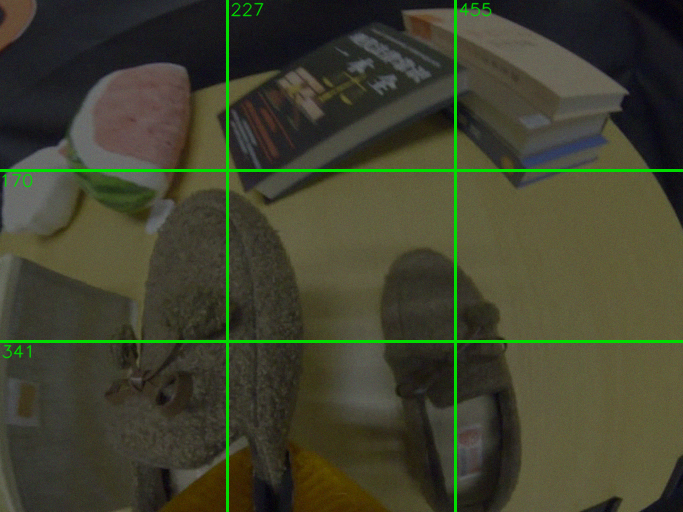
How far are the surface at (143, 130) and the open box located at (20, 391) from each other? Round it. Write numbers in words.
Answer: thirty-three centimetres
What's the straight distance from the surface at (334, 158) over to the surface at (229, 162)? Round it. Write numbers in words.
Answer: fifteen centimetres
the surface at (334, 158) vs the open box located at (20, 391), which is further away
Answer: the surface at (334, 158)
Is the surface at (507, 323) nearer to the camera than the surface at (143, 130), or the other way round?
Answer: the surface at (507, 323)
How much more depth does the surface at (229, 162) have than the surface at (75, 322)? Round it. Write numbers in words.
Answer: eighteen centimetres
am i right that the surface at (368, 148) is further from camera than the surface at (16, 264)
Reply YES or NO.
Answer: YES
